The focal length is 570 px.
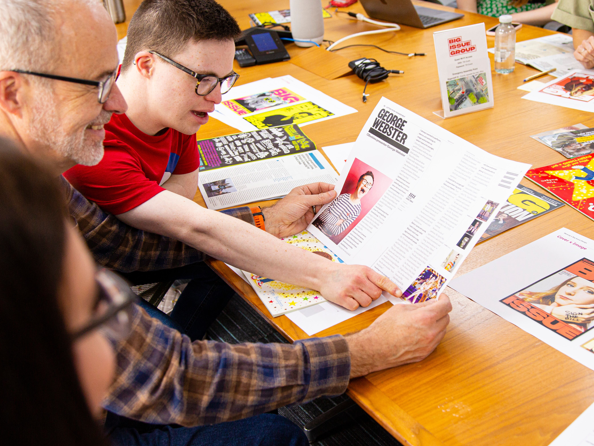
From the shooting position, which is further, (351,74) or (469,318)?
(351,74)

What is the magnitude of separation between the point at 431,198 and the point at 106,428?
73 cm

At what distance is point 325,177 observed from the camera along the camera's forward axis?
4.74 ft

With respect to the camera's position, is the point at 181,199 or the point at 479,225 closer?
the point at 479,225

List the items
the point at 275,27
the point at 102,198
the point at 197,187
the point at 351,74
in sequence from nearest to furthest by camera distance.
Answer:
the point at 102,198, the point at 197,187, the point at 351,74, the point at 275,27

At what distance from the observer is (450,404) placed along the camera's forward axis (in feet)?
2.68

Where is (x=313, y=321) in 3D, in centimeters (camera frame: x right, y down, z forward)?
(3, 18, 103)

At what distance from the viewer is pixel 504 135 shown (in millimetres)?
1528

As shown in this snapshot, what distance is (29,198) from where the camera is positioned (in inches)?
19.0

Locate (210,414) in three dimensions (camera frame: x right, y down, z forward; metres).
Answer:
(-0.13, 0.29, 0.89)

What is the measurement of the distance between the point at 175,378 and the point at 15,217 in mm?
459

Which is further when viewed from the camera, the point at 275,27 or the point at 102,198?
the point at 275,27

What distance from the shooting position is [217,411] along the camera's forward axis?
2.91 feet

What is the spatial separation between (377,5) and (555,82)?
1.04 meters

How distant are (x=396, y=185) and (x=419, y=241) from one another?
0.52 feet

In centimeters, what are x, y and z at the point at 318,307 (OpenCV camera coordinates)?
(4, 16, 107)

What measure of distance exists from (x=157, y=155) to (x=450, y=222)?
0.78 m

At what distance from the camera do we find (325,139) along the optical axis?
5.45ft

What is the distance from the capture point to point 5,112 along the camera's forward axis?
1004 mm

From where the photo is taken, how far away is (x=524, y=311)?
953mm

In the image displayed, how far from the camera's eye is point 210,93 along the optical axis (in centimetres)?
139

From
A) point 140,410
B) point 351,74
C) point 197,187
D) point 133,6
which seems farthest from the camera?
point 133,6

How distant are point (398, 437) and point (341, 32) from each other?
212 centimetres
